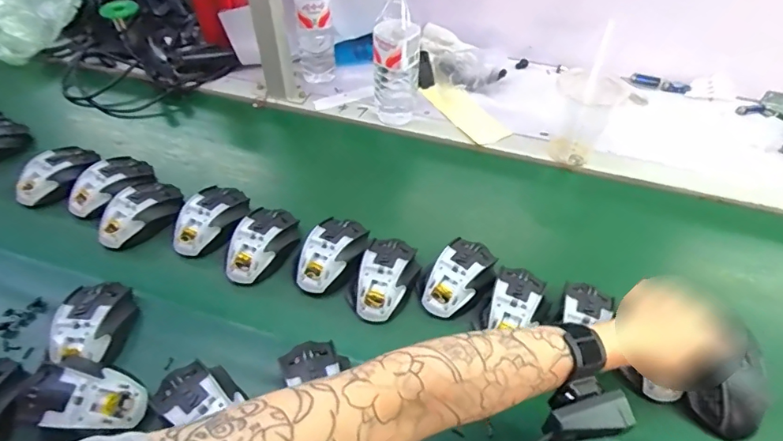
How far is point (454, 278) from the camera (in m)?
0.580
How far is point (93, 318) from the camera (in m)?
0.519
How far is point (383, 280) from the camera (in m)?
0.580
